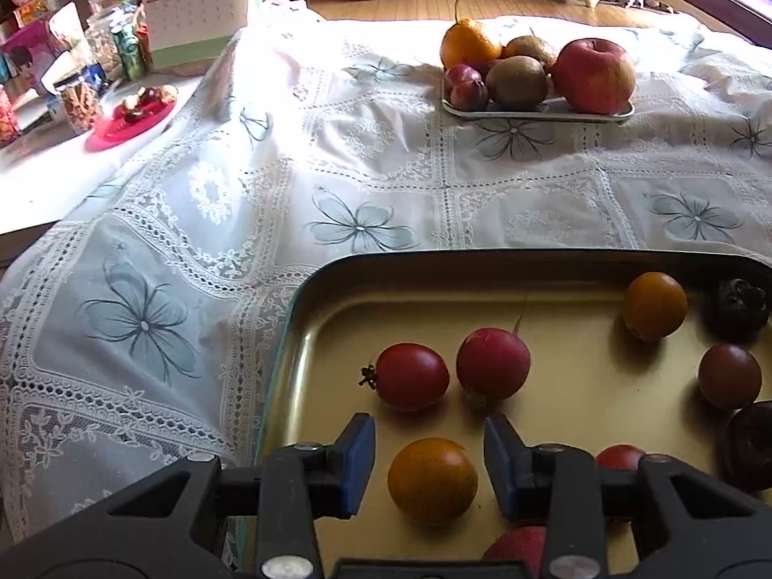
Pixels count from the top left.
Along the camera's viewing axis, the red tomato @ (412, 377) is 23.6 centimeters out.
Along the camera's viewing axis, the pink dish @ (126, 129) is 72.6 centimeters out.
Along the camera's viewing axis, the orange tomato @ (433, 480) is 19.5 centimeters out.
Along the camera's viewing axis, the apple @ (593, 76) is 38.9 centimeters out.
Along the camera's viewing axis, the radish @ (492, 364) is 23.3 centimeters out.
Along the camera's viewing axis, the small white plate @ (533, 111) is 44.1 centimeters out.
